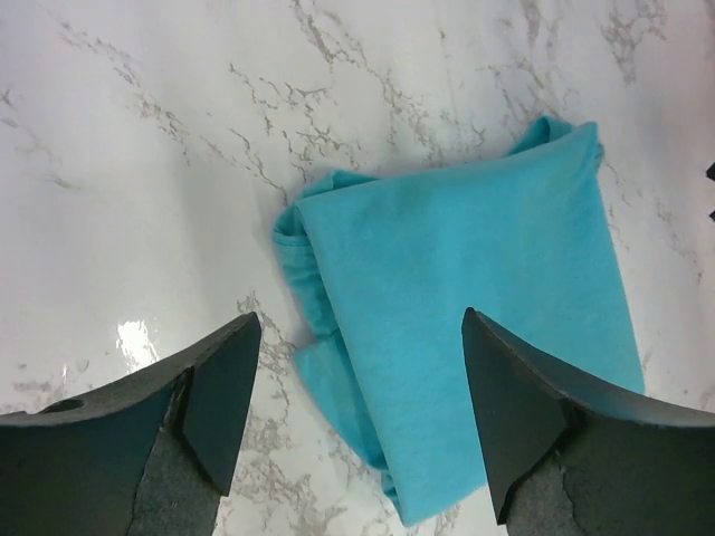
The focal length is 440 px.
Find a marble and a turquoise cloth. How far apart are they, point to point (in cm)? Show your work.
Marble: at (164, 123), depth ≈ 22.3 cm
Turquoise cloth: at (388, 257), depth ≈ 24.0 cm
Gap in the image plane ≈ 13.4 cm
Depth gap = 24.0 - 22.3 = 1.7 cm
Total distance = √(gap in the image plane² + depth gap²) = √(13.4² + 1.7²) = 13.5 cm
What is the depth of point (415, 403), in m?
0.246
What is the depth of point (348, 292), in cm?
23.4
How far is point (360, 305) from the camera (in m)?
0.236
